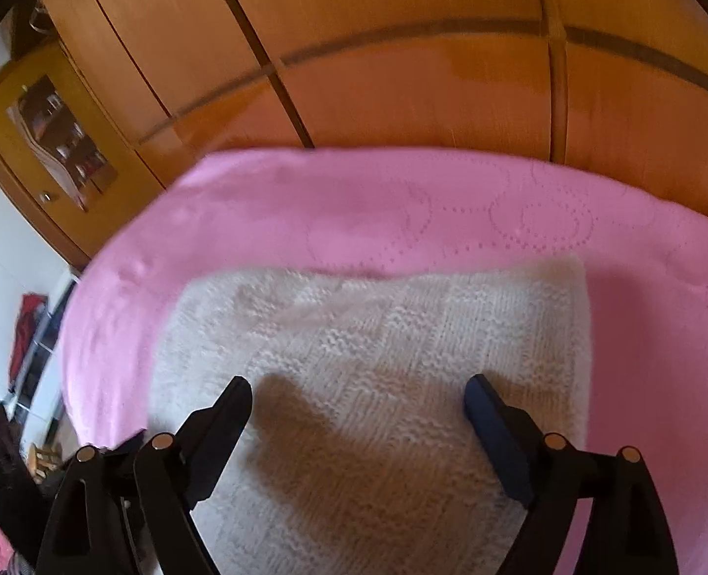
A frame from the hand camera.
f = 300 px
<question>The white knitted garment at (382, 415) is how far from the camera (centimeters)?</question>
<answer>The depth is 11.8 cm.</answer>
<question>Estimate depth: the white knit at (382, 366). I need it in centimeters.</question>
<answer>Approximately 13.3 cm.</answer>
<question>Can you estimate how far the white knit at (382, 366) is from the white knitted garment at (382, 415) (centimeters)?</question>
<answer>I'd say 2.4 cm.</answer>
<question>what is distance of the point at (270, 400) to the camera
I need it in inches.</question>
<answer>Roughly 5.2 in.</answer>
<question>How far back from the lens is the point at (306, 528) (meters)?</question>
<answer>The point at (306, 528) sits about 0.093 m away.</answer>
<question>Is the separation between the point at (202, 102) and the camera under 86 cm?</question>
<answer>yes</answer>
